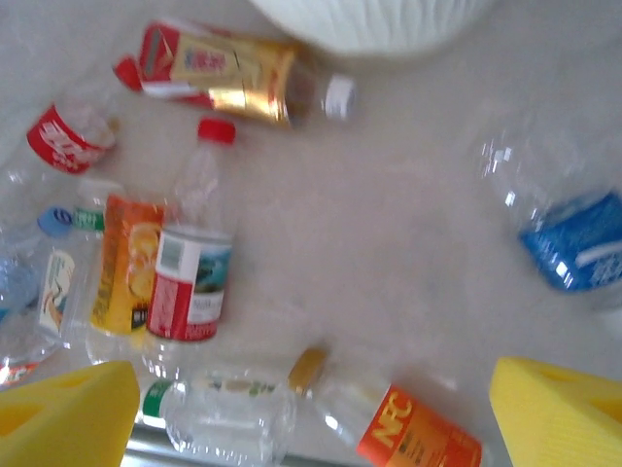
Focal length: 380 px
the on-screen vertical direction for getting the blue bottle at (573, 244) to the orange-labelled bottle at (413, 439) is down
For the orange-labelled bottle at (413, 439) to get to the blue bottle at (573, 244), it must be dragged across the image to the right.
